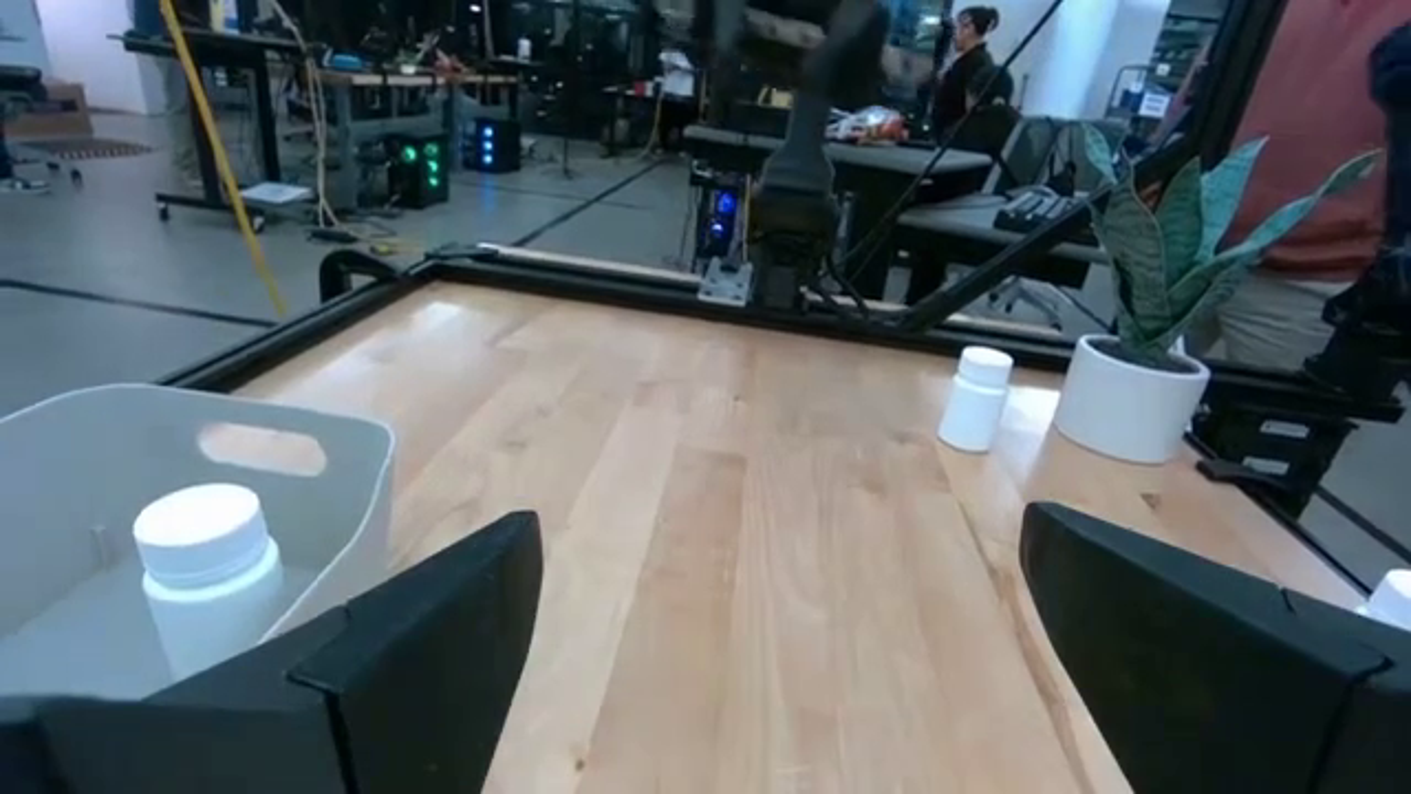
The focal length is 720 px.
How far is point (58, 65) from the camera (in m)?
4.656
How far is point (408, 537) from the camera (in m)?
0.368
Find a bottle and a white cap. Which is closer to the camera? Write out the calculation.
Bottle: at (966, 428), depth ≈ 54.7 cm
White cap: at (199, 530), depth ≈ 23.5 cm
Compare the depths: 23.5 < 54.7
Closer to the camera: white cap
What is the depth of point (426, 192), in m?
4.639
